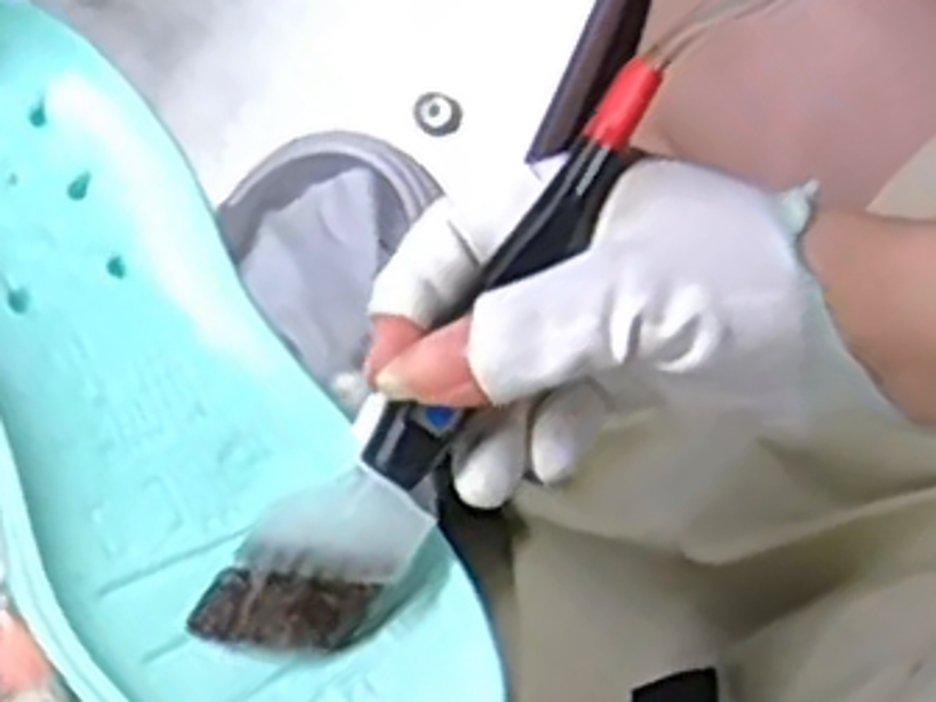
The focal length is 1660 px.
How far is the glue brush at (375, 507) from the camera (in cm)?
38.8
